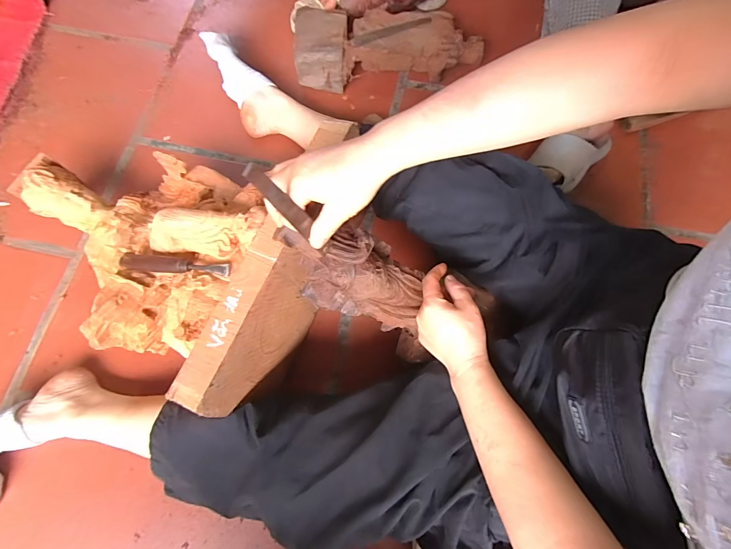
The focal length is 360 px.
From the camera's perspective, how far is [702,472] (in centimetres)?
18.9

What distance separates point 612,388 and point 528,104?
239 mm

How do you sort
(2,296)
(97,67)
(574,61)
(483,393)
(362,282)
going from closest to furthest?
(574,61), (483,393), (362,282), (2,296), (97,67)

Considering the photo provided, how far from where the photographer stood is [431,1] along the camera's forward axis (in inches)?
32.06

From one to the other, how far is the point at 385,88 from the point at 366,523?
0.775 meters

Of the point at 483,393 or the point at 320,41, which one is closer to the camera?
the point at 483,393

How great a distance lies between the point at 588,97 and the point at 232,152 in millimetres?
648

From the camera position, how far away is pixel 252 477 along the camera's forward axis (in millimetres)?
403

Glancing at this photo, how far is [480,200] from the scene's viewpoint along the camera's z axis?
1.639ft

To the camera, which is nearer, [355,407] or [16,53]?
[355,407]

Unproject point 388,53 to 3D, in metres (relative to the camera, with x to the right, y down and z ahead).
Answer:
(0.045, -0.431, 0.695)

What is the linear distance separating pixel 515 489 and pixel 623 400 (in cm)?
11.8

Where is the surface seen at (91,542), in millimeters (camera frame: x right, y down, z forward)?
(-399, 390, 519)

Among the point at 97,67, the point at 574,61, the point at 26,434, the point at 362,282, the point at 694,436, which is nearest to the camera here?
the point at 694,436

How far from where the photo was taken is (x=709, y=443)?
0.616 feet

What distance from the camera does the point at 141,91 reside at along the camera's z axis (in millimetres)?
767

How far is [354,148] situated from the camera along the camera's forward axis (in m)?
0.316

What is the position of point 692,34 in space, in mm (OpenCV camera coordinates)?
(223, -163, 243)

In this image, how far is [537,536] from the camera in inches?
11.09

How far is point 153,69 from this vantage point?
0.786 m

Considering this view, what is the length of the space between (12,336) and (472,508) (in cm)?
76.7

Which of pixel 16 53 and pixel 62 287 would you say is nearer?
pixel 62 287

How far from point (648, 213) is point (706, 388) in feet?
2.077
